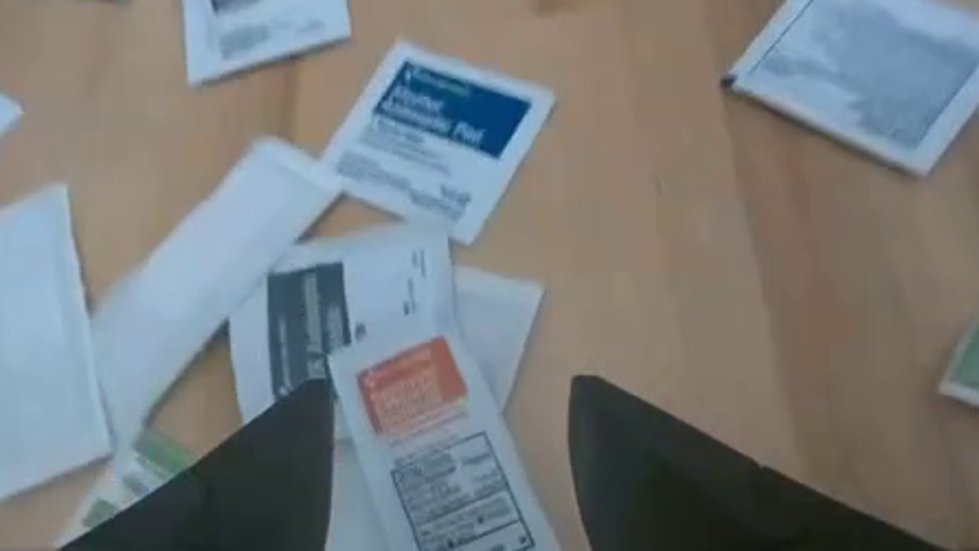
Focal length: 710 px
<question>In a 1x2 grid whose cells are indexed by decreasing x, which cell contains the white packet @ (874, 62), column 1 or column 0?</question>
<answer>column 0</answer>
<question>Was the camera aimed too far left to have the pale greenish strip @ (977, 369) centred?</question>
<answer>yes</answer>
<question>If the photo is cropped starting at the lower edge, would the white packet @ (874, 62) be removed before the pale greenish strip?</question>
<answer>no</answer>
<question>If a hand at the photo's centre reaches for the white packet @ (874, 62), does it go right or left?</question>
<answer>right</answer>
